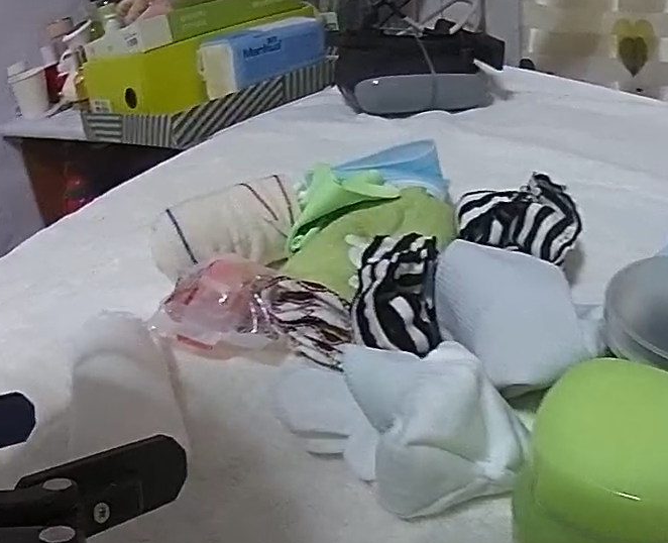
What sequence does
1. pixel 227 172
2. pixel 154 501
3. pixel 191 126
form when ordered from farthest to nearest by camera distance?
pixel 191 126 > pixel 227 172 > pixel 154 501

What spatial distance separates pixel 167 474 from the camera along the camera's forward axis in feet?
0.521

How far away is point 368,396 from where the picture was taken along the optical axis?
7.37 inches

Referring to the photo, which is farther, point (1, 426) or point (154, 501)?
point (1, 426)

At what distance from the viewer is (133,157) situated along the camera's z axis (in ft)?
3.804

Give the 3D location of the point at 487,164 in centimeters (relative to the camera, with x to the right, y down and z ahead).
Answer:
(10.8, -8.0, 43.9)

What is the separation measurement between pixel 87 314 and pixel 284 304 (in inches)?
5.57

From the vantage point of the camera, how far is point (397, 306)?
9.14 inches

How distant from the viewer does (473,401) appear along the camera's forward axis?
170 mm

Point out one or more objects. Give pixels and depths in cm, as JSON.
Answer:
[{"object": "green jar", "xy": [611, 480], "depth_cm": 12.3}]

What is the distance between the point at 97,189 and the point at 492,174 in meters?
0.929

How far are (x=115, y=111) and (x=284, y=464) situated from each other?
1.971 ft

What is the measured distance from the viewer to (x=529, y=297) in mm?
207

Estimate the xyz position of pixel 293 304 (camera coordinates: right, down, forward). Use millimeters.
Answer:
(-17, 14, 263)

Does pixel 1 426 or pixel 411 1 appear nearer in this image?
pixel 1 426

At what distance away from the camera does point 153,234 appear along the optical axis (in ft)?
1.056

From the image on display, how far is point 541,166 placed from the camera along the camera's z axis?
429mm

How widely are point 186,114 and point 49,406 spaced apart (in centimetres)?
40.5
